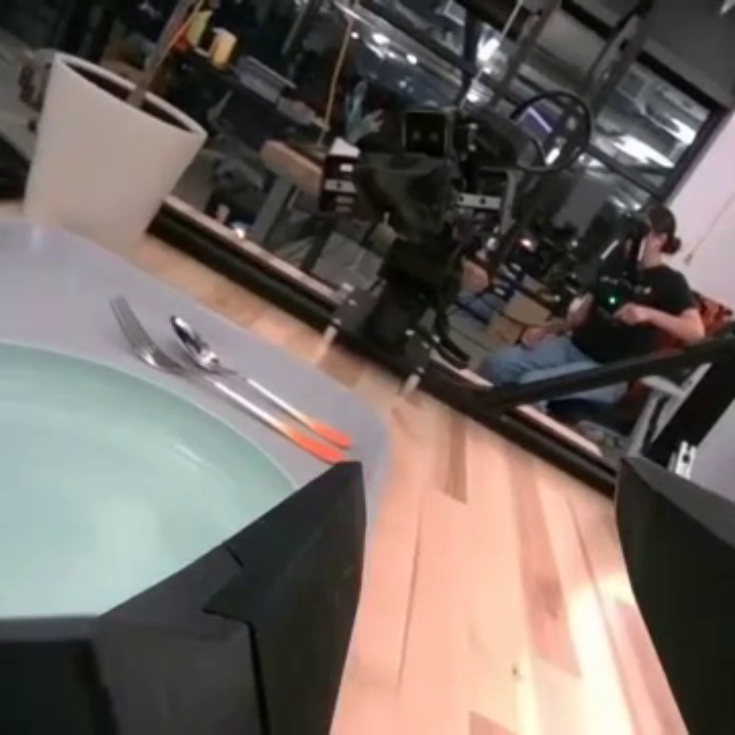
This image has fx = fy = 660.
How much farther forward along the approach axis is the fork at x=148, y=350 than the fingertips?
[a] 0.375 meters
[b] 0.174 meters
[a]
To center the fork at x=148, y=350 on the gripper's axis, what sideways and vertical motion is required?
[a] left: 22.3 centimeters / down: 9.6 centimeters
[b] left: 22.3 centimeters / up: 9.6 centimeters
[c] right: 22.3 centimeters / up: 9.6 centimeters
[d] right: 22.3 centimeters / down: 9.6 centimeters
[a]
